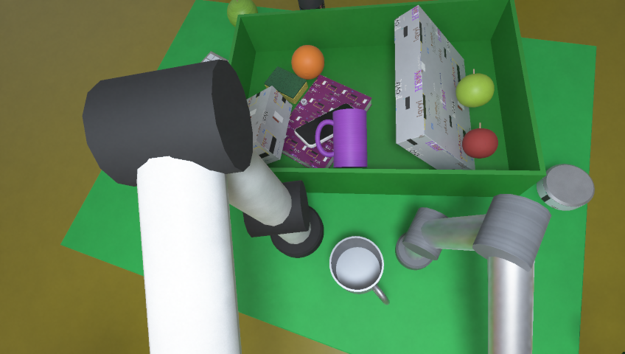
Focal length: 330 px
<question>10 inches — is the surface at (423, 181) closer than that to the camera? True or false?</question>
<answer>False</answer>
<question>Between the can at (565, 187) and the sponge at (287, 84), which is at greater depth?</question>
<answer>The sponge</answer>
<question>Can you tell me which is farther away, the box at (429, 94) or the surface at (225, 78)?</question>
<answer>The box at (429, 94)</answer>
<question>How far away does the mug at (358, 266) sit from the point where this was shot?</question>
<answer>Around 25.7 inches</answer>
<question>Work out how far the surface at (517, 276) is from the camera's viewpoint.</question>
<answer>Around 12.8 inches</answer>
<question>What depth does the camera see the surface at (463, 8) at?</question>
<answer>Around 28.3 inches</answer>
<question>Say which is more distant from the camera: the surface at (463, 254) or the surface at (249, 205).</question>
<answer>The surface at (463, 254)</answer>
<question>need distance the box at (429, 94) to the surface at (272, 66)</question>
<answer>Around 17.6 inches</answer>
